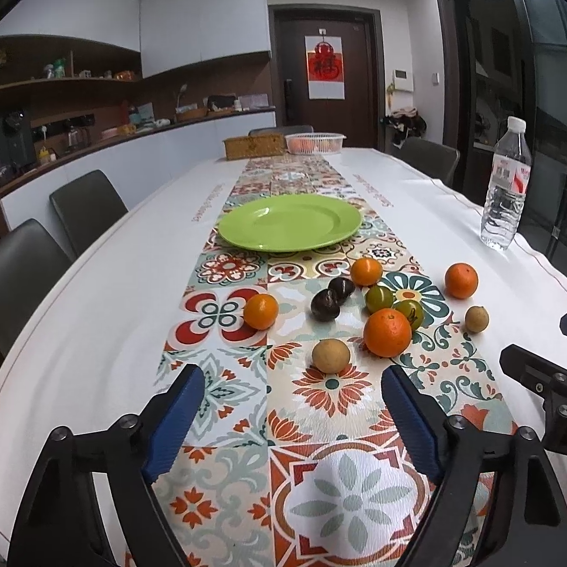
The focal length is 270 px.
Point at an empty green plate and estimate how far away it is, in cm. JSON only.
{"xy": [289, 223], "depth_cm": 41.4}
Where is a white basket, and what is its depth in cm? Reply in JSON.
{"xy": [315, 143], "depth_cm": 97.1}
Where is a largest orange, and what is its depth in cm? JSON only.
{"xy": [387, 333], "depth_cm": 19.2}
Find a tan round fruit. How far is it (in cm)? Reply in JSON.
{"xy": [331, 356], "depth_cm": 19.1}
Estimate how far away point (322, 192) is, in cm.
55.1
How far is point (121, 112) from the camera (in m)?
1.525
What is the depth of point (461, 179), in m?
1.625
